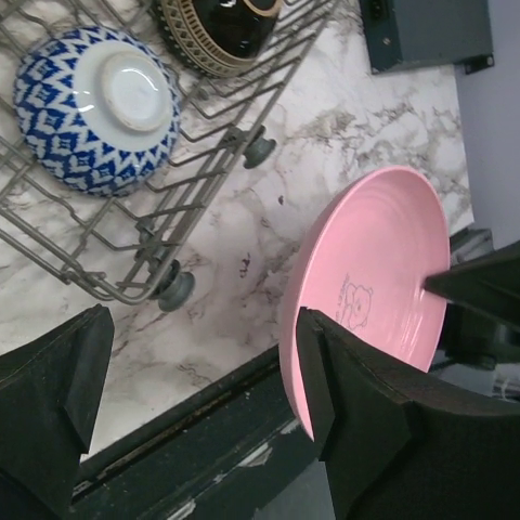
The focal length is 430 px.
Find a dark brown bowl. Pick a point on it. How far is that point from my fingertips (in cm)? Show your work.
Where the fingertips would meet: pixel (203, 319), depth: about 14.9 cm
Dark brown bowl: pixel (217, 37), depth: about 32.7 cm
Forward = object depth - fingertip depth = 32.7 - 14.9 = 17.8 cm
Right of the fingertips: about 0.3 cm
Down from the fingertips: about -19.6 cm
Total distance = sqrt(forward^2 + right^2 + down^2) = sqrt(17.8^2 + 0.3^2 + (-19.6)^2) = 26.5 cm
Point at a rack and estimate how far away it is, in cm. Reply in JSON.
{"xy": [108, 246], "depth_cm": 31.9}
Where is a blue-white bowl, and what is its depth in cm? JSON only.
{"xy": [96, 102], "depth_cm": 25.3}
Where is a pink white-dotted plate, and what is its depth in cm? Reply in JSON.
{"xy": [368, 251], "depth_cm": 30.9}
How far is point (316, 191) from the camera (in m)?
0.47
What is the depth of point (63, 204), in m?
0.29
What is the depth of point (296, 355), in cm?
23.7
